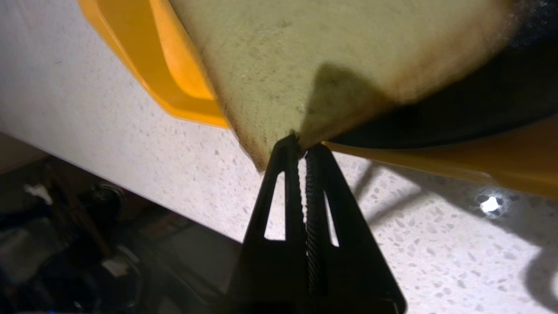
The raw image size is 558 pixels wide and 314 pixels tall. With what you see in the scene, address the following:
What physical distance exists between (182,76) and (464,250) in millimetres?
185

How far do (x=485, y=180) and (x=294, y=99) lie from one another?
0.076 meters

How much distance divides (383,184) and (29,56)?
44.6 cm

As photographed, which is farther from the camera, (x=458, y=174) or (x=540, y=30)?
(x=458, y=174)

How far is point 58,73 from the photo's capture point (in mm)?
348

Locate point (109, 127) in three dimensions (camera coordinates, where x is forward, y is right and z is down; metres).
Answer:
(0.324, -0.176, -0.031)

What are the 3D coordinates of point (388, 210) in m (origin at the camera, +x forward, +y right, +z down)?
(0.153, 0.053, 0.026)

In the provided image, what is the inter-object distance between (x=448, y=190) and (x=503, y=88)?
1.95 inches

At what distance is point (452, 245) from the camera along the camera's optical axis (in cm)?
14.1

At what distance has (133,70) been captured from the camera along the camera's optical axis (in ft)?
0.671

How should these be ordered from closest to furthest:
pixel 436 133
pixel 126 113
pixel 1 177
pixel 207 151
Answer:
pixel 436 133 < pixel 207 151 < pixel 126 113 < pixel 1 177

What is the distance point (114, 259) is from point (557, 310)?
1.855 feet

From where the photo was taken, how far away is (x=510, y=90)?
94 millimetres

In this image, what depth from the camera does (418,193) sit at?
14.0cm

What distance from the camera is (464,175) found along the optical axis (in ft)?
0.362

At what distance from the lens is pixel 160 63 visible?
20.8 centimetres

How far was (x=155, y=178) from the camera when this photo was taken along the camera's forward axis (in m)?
0.308

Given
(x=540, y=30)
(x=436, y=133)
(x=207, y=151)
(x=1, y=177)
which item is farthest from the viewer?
(x=1, y=177)

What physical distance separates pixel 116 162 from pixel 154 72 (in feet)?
0.629

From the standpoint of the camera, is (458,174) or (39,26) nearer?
(458,174)

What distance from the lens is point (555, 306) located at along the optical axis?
0.125 m

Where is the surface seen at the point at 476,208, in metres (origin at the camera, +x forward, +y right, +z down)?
(0.127, 0.079, 0.021)

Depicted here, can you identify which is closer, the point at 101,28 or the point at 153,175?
the point at 101,28
